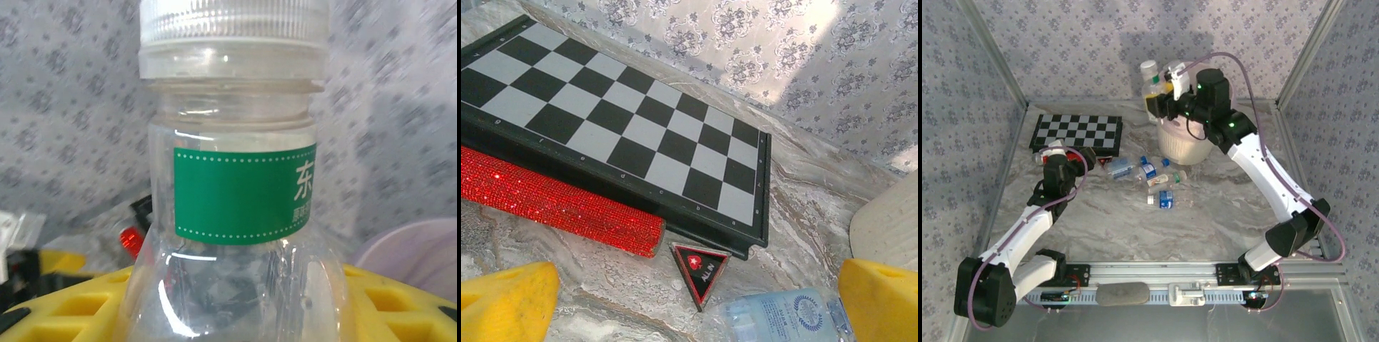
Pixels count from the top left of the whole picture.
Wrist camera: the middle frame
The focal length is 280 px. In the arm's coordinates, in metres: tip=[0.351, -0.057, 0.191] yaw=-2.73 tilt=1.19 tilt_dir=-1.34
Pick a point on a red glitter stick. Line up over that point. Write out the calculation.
Red glitter stick: pixel (554, 203)
Where the gripper would land: (615, 341)
Gap right in the picture ≈ -0.066 m
Gap up in the picture ≈ 0.093 m
Picture right, in the arm's axes = (cos(yaw), sin(yaw)) = (cos(-2.73), sin(-2.73)) = (-0.916, -0.400)
Picture up, in the arm's axes = (-sin(yaw), cos(yaw)) = (0.400, -0.916)
Move = gap right × picture right + gap up × picture up = -0.066 × (-0.916, -0.400) + 0.093 × (0.400, -0.916) = (0.098, -0.059) m
Target = tip + move = (0.351, -0.057) + (0.098, -0.059) = (0.449, -0.116) m
Distance to move = √(0.098² + (-0.059)²) = 0.114 m
Lined up before moving (within 0.02 m)? 0.114 ≥ 0.02, so no
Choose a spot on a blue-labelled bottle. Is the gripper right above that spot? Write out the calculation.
Blue-labelled bottle: pixel (796, 317)
Where the gripper would land: (615, 341)
Gap right in the picture ≈ 0.141 m
Gap up in the picture ≈ 0.023 m
Picture right, in the arm's axes = (cos(yaw), sin(yaw)) = (cos(-2.73), sin(-2.73)) = (-0.916, -0.400)
Picture up, in the arm's axes = (-sin(yaw), cos(yaw)) = (0.400, -0.916)
Move = gap right × picture right + gap up × picture up = 0.141 × (-0.916, -0.400) + 0.023 × (0.400, -0.916) = (-0.120, -0.077) m
Target = tip + move = (0.351, -0.057) + (-0.120, -0.077) = (0.231, -0.134) m
Distance to move = √((-0.120)² + (-0.077)²) = 0.143 m
Lined up (within 0.02 m)? 0.143 ≥ 0.02, so no
